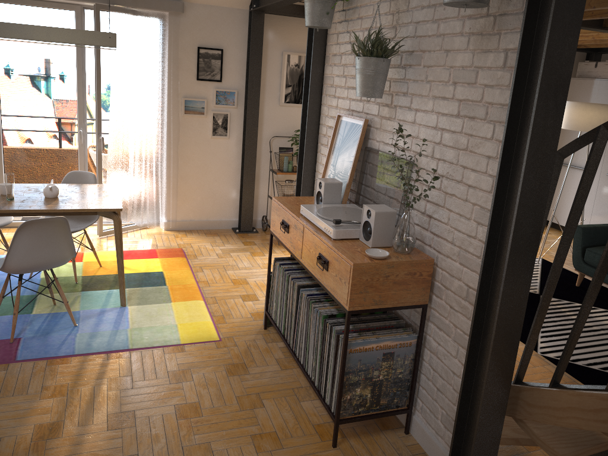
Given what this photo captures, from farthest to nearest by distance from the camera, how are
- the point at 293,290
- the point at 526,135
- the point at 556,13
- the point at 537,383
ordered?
the point at 293,290 > the point at 537,383 > the point at 526,135 > the point at 556,13

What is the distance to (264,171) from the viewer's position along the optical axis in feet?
19.6

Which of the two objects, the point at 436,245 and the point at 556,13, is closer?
the point at 556,13

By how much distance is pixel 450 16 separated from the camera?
2405 millimetres

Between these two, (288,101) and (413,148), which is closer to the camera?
(413,148)

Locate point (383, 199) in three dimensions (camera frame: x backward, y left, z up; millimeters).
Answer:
(-2952, -445, 36)

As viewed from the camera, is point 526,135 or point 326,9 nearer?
point 526,135

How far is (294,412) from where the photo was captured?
2.83 meters

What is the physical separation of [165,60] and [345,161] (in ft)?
9.29

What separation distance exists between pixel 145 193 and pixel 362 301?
3745mm

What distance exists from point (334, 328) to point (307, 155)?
1.69m

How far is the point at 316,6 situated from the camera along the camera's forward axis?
11.0 feet

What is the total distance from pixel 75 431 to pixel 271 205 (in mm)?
3790

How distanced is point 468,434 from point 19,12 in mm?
5206

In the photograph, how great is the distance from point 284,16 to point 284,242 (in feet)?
10.7

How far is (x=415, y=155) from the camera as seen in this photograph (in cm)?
269

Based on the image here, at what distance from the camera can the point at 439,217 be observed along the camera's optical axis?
2506 mm

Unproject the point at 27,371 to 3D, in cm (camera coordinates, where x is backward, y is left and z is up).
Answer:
(-300, 158, -94)

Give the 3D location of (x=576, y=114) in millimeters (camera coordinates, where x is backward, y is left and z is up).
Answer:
(-5222, -2702, 907)

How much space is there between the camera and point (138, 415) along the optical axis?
106 inches

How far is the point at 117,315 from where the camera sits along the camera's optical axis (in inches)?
146

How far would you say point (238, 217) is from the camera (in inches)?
234

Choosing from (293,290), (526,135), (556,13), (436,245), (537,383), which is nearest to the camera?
(556,13)
